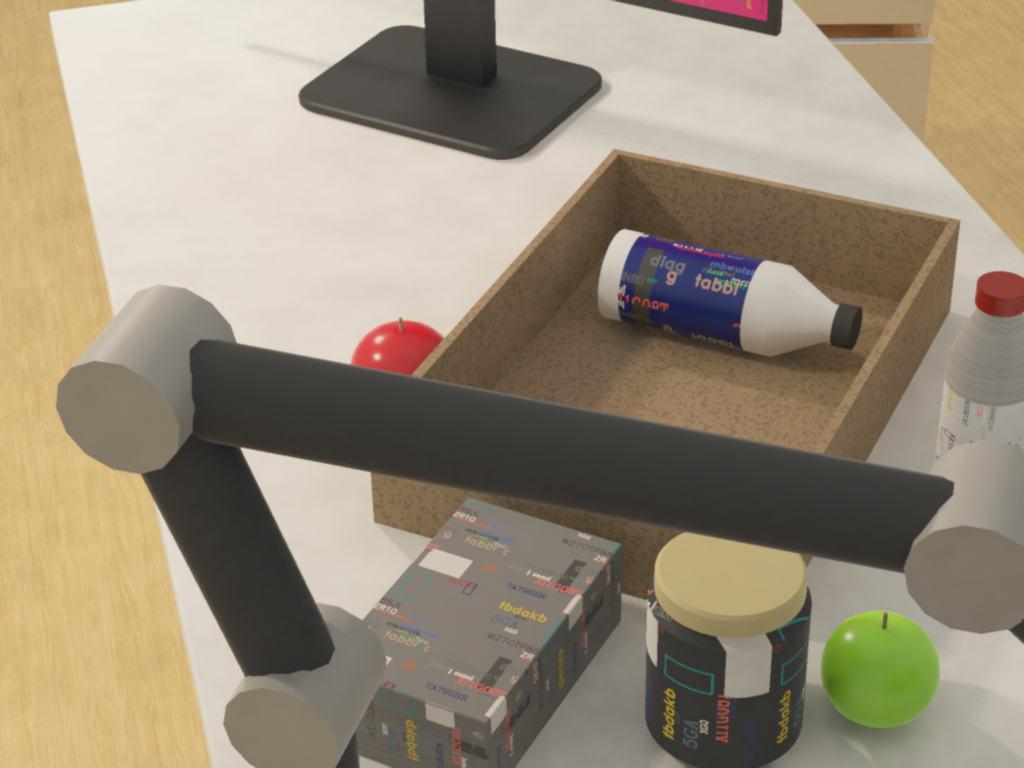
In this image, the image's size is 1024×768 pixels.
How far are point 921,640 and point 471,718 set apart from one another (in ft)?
0.817

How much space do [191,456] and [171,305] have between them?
66mm

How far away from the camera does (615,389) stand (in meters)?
1.449

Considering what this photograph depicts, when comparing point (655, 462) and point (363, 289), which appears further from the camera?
point (363, 289)

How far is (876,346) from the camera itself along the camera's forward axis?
1.357 m

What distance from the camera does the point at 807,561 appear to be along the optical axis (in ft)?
4.242

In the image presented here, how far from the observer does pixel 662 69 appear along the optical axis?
1851mm

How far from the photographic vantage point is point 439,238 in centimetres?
162.3

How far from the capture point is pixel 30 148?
11.445ft

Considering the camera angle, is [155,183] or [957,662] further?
[155,183]

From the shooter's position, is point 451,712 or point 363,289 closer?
point 451,712

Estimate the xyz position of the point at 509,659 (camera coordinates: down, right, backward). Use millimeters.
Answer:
(147, -1, -1146)

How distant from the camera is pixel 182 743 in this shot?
235.0cm

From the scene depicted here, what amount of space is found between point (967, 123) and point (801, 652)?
2512mm

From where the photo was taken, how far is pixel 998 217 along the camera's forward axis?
10.666 feet

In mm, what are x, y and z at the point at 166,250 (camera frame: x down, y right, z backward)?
(-100, -260, -1616)

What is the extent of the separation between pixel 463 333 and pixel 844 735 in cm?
37.2

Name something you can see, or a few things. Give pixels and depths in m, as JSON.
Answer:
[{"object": "monitor", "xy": [481, 77], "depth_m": 1.801}, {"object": "box", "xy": [487, 638], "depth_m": 1.160}]
